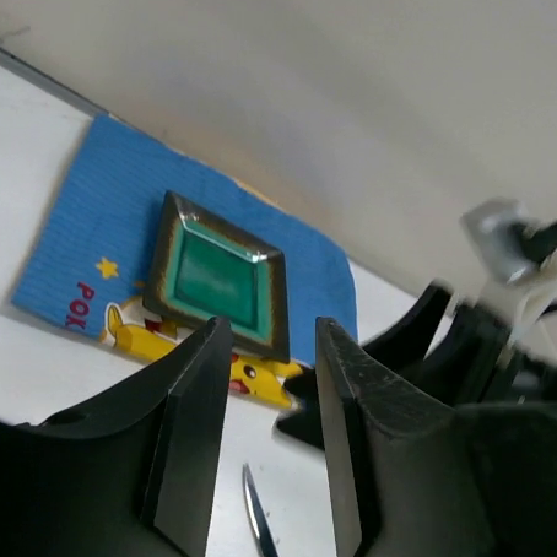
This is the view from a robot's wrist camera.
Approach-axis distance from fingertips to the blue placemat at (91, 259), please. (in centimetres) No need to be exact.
26 centimeters
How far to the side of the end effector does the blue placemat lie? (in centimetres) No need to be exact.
left by 21 centimeters
